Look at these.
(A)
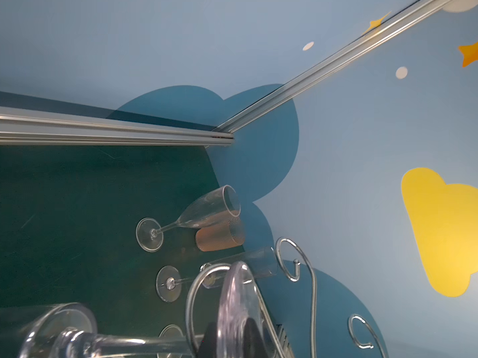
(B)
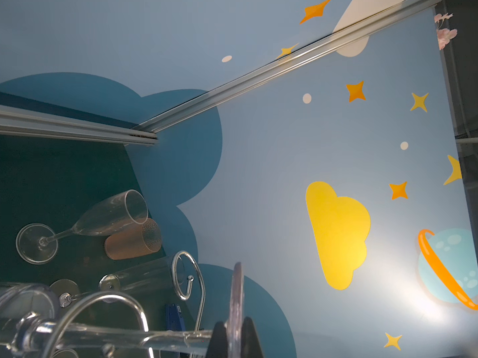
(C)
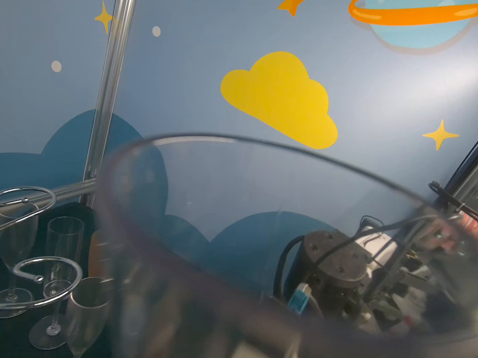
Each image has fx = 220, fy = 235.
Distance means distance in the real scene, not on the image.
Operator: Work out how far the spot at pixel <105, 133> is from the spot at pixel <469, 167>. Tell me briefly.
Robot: I'd say 1076mm.
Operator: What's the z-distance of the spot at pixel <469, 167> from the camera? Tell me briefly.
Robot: It's roughly 610mm from the lens.
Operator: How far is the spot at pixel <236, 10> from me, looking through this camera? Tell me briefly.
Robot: Somewhere near 650mm.
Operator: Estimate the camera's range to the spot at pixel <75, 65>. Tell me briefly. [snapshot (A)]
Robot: That's 282mm.
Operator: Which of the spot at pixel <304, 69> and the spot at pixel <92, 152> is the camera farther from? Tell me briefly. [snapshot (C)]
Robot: The spot at pixel <92, 152> is the more distant one.
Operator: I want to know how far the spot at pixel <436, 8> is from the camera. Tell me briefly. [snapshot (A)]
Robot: Looks like 584mm.
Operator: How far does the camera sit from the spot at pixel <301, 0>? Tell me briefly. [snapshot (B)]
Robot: Its depth is about 434mm.
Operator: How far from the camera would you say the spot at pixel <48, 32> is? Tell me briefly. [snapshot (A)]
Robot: Maybe 229mm.
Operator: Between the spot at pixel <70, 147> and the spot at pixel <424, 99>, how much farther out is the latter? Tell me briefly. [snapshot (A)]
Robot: The spot at pixel <424, 99> is 234mm farther back.
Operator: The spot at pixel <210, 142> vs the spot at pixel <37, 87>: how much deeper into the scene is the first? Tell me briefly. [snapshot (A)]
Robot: The spot at pixel <210, 142> is farther by 413mm.
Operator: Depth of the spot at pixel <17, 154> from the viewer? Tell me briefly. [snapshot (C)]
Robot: Roughly 551mm.
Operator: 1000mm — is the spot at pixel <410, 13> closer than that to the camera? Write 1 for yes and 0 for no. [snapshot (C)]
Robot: 1
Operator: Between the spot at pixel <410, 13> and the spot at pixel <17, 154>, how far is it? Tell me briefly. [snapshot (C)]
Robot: Somewhere around 1013mm.
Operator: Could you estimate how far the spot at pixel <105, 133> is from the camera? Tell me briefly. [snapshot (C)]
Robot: I'd estimate 772mm.
